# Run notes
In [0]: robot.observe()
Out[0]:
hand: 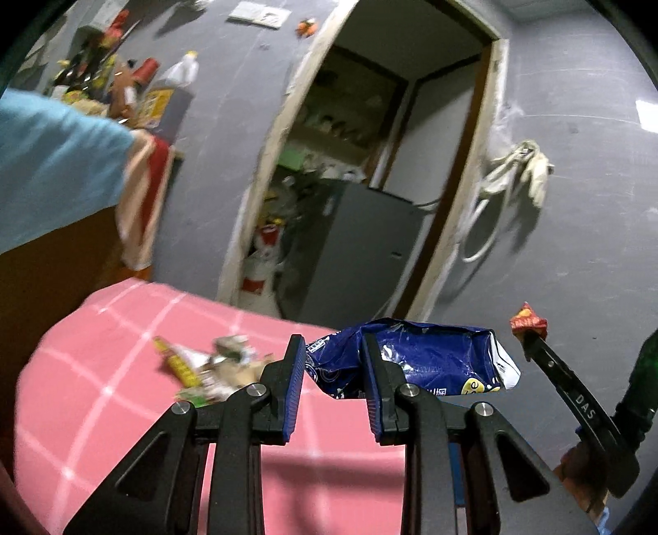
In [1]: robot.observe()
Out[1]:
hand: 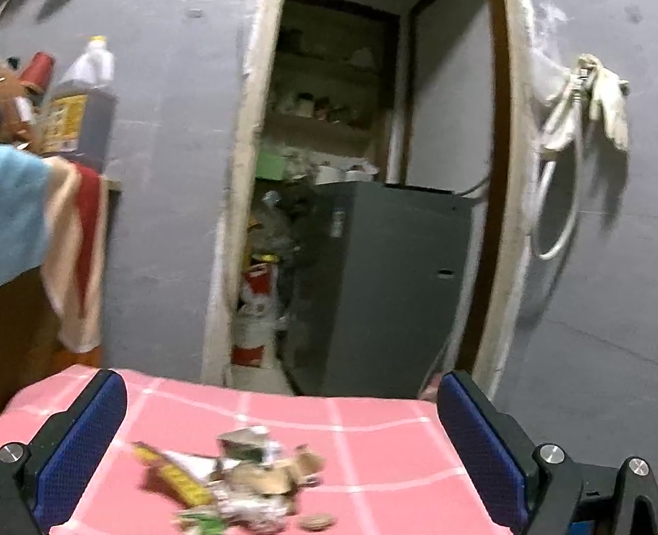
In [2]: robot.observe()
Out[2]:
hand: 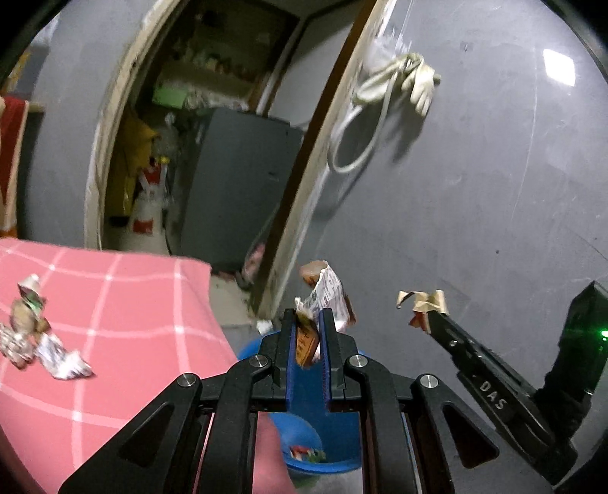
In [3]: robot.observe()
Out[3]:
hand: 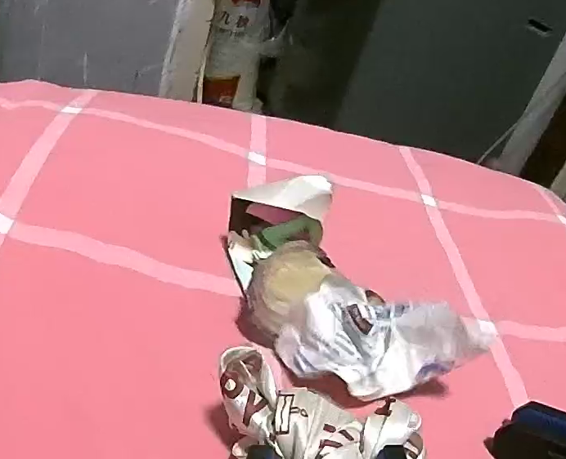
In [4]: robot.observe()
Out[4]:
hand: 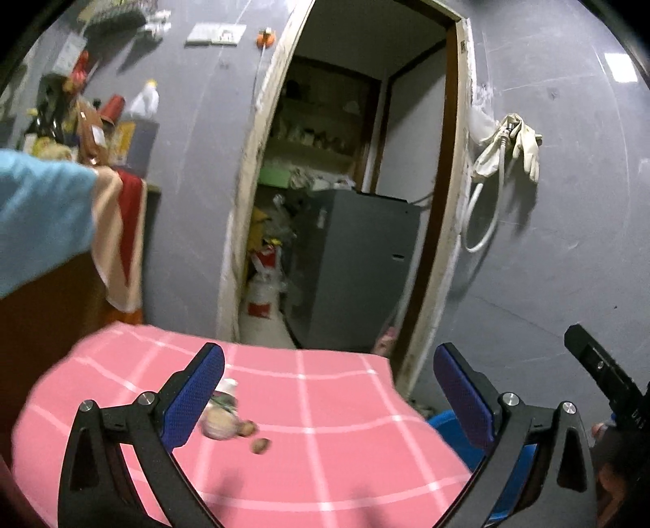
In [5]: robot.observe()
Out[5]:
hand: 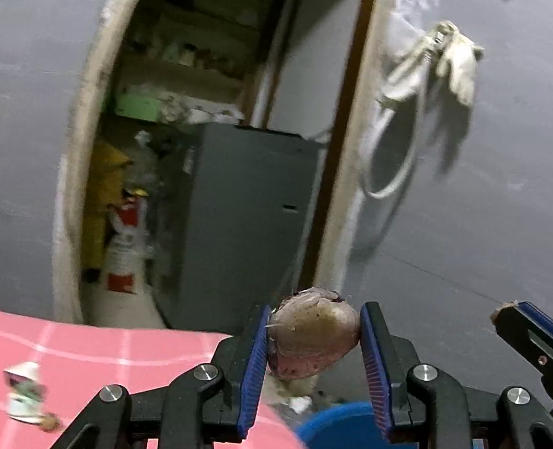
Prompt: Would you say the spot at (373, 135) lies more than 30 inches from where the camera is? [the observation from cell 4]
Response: Yes

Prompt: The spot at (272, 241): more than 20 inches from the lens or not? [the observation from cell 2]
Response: Yes

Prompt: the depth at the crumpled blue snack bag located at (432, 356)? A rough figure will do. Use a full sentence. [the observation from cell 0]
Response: From the lens, the crumpled blue snack bag located at (432, 356) is about 5 inches away.

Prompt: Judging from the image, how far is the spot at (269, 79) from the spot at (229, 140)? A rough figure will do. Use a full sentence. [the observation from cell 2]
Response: Between the spot at (269, 79) and the spot at (229, 140), the distance is 43 inches.

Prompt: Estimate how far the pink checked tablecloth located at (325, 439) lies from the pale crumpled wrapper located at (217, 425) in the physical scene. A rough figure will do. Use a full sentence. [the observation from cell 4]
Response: The pink checked tablecloth located at (325, 439) lies at a distance from the pale crumpled wrapper located at (217, 425) of about 4 inches.

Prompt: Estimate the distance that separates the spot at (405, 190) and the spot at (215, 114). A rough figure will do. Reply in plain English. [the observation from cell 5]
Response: Straight-line distance, the spot at (405, 190) to the spot at (215, 114): 56 inches.

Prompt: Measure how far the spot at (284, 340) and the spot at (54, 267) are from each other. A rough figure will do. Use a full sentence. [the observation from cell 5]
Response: The distance separating the spot at (284, 340) and the spot at (54, 267) is roughly 27 inches.

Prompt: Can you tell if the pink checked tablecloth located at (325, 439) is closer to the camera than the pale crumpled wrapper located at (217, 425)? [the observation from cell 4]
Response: No

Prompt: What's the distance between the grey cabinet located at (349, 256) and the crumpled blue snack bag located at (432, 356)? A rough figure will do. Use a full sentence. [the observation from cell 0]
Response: The distance from the grey cabinet located at (349, 256) to the crumpled blue snack bag located at (432, 356) is 42 inches.

